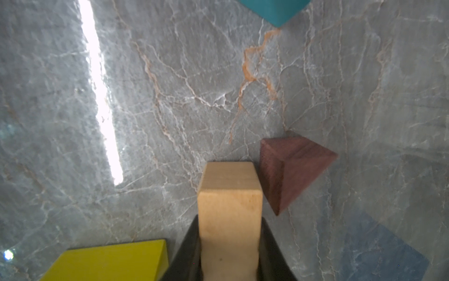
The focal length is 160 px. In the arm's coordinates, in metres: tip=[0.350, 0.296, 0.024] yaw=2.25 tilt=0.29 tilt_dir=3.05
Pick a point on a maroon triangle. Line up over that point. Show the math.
Maroon triangle: pixel (289, 170)
Spot straight below the gripper: (228, 226)
Offset right in the image ≈ 0.026 m
Offset up in the image ≈ 0.040 m
Image right, in the arm's axes = (cos(yaw), sin(yaw)) = (cos(2.25), sin(2.25)) = (-0.628, 0.778)
Image up, in the arm's axes = (-sin(yaw), cos(yaw)) = (-0.778, -0.628)
Move = offset right * image right + offset up * image up = 0.026 * (-0.628, 0.778) + 0.040 * (-0.778, -0.628) = (-0.047, -0.005) m
Goal = tip + move = (0.350, 0.296) + (-0.047, -0.005) = (0.303, 0.291) m
Length of the move = sqrt((-0.047)^2 + (-0.005)^2) = 0.047 m
Already lined up (within 0.02 m)? 0.047 >= 0.02, so no
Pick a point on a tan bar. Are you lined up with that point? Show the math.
Tan bar: pixel (229, 192)
Spot straight below the gripper: (228, 226)
Offset right in the image ≈ -0.003 m
Offset up in the image ≈ 0.033 m
Image right, in the arm's axes = (cos(yaw), sin(yaw)) = (cos(2.25), sin(2.25)) = (-0.628, 0.778)
Image up, in the arm's axes = (-sin(yaw), cos(yaw)) = (-0.778, -0.628)
Move = offset right * image right + offset up * image up = -0.003 * (-0.628, 0.778) + 0.033 * (-0.778, -0.628) = (-0.024, -0.023) m
Goal = tip + move = (0.350, 0.296) + (-0.024, -0.023) = (0.326, 0.273) m
Length of the move = sqrt((-0.024)^2 + (-0.023)^2) = 0.033 m
Lined up (within 0.02 m)? 0.033 >= 0.02, so no
